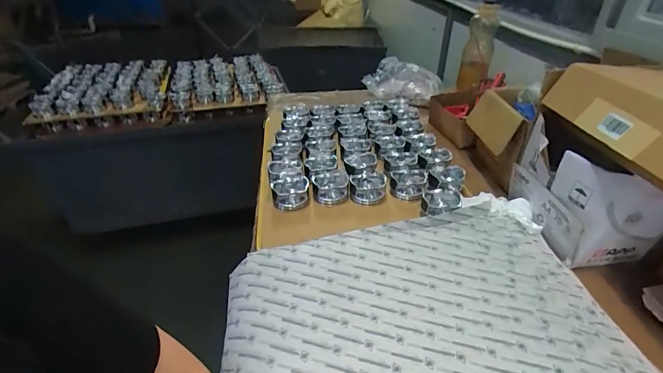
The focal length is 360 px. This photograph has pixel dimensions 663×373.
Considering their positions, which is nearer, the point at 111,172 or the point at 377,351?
the point at 377,351

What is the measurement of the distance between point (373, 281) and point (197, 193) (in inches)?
48.92

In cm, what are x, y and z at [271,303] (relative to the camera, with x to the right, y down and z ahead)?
(-9.7, 18.9, 58.5)

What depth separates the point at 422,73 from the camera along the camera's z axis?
1.358 metres

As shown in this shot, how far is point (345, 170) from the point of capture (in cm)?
86.5

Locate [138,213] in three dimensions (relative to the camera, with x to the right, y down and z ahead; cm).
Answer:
(-84.9, 11.9, 159.3)

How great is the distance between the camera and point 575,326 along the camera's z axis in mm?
547

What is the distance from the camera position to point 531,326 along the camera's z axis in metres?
0.547

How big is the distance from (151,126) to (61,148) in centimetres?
34.3

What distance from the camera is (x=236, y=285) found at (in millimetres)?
656

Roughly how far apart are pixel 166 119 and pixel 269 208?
98.4 centimetres

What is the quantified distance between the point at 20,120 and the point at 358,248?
1.523 m

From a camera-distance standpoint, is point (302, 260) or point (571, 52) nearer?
point (302, 260)

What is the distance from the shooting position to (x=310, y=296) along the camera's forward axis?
0.595 metres

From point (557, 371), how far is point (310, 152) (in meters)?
0.671

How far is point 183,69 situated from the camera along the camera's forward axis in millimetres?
1868

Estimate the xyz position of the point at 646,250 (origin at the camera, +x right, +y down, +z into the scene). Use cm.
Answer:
(57.7, 11.8, 66.4)

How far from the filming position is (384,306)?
0.579 meters

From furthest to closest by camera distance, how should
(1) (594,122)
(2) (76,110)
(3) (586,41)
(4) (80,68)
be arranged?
1. (4) (80,68)
2. (2) (76,110)
3. (3) (586,41)
4. (1) (594,122)

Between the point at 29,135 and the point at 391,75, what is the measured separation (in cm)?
143.6

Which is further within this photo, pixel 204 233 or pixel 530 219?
pixel 204 233

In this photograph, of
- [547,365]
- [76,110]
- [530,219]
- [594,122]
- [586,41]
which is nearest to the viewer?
[547,365]

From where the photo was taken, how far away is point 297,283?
2.016ft
